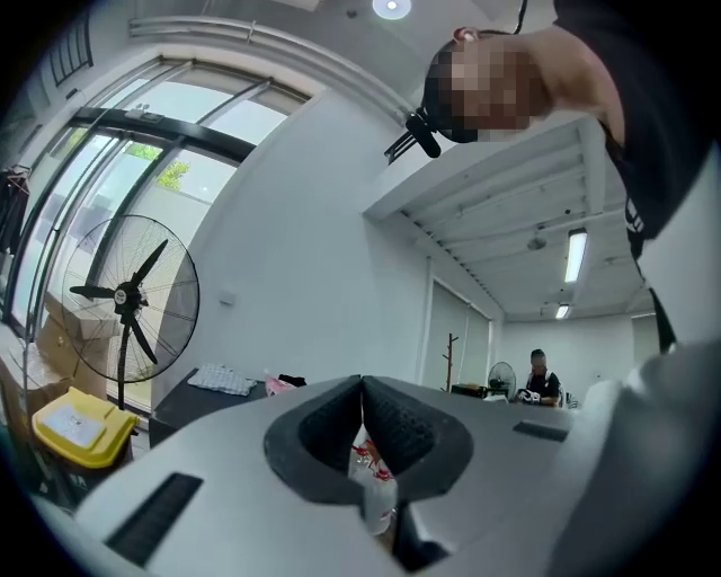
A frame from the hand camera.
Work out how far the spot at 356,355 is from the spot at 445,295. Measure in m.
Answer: 2.13m
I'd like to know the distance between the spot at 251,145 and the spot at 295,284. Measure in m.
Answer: 1.88m
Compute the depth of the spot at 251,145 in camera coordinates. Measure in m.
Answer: 1.48m
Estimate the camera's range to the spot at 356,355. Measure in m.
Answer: 1.62m
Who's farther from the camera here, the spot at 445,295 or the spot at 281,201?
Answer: the spot at 445,295
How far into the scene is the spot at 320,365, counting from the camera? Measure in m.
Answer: 1.40m
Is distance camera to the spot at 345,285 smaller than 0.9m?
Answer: no
